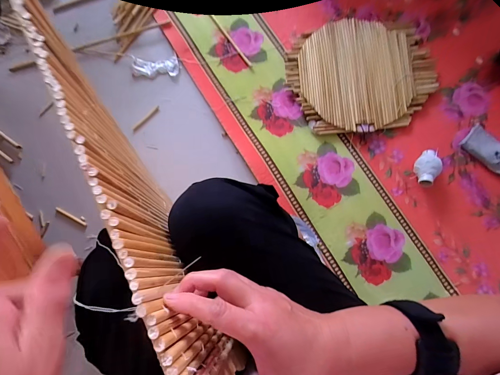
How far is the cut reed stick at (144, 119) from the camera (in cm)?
77.1
